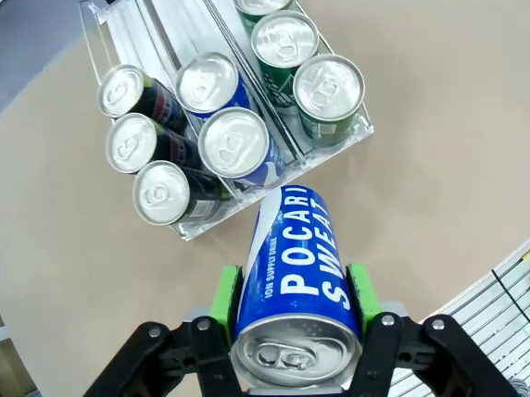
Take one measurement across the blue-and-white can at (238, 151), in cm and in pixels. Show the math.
Real size ≈ 5.0 cm
Opposite edges: (209, 168), (269, 134)
Size in the image = √((269 − 209)² + (168 − 134)²) = 69 px
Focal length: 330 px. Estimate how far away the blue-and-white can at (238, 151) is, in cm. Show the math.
Depth = focal length × real size / size in the image = 330 × 5.0 / 69 = 23.9 cm
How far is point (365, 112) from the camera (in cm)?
36.5
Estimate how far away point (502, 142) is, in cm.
35.7
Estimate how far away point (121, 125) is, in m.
0.26
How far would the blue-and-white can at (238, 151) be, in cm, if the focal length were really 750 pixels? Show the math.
Depth = focal length × real size / size in the image = 750 × 5.0 / 69 = 54.3 cm
